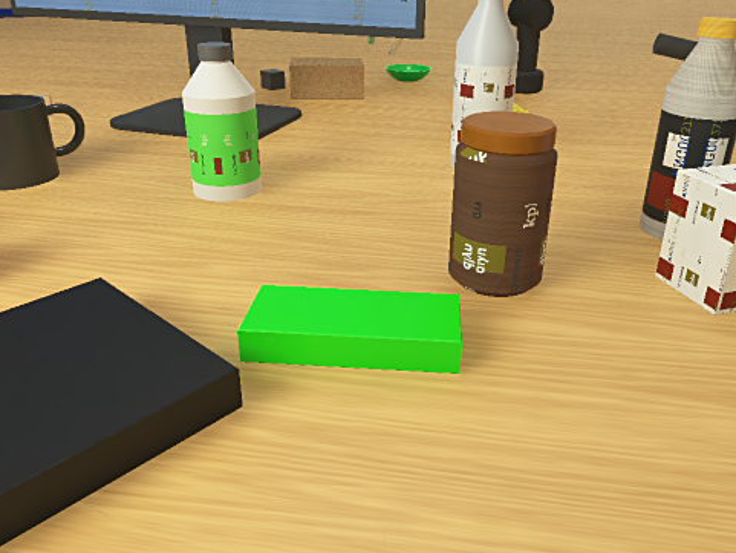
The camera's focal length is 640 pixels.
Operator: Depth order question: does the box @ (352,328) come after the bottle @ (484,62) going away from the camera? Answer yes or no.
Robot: No.
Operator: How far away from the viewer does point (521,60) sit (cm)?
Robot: It's roughly 107.6 centimeters from the lens.
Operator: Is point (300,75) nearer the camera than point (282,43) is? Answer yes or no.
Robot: Yes.
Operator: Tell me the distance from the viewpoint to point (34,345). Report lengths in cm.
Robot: Depth: 35.8 centimeters.
